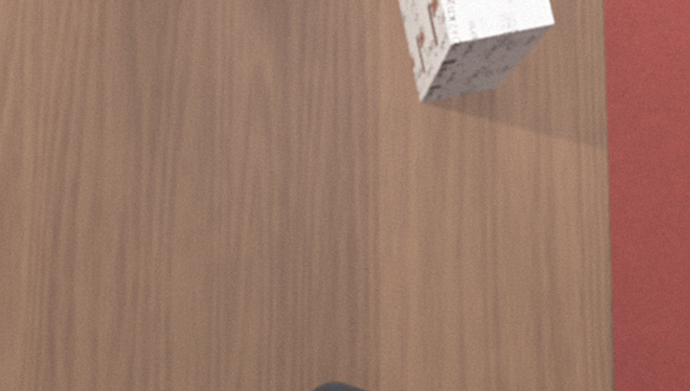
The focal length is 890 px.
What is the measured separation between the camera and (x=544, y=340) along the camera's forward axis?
0.731m

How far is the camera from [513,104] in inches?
29.36

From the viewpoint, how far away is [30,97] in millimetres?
742

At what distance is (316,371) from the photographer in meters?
0.727

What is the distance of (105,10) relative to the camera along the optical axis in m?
0.748

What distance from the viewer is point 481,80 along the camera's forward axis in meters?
0.693
